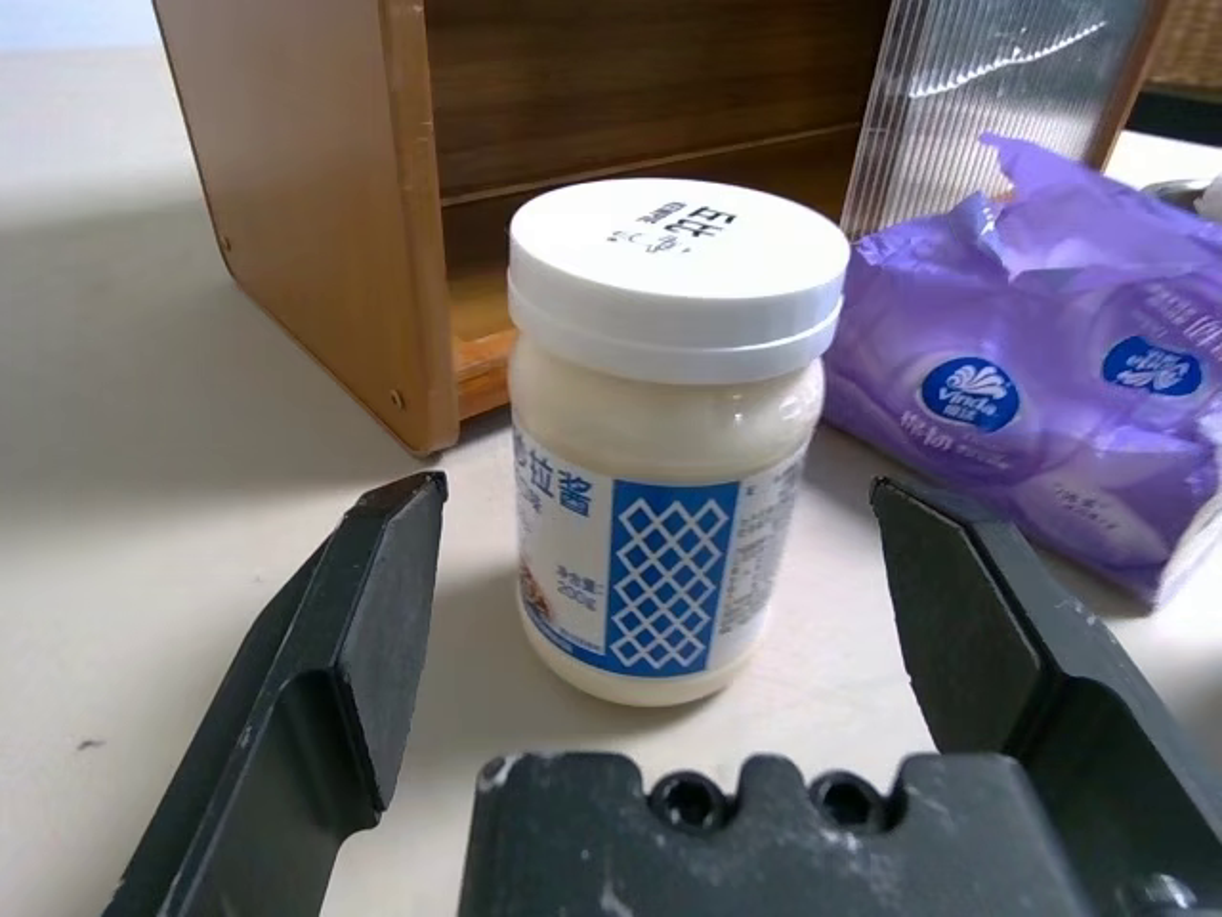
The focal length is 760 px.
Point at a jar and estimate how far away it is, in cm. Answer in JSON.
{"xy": [676, 304], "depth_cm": 10.9}
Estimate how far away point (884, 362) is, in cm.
21.6
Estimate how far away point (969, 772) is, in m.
0.061
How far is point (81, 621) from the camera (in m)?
0.164
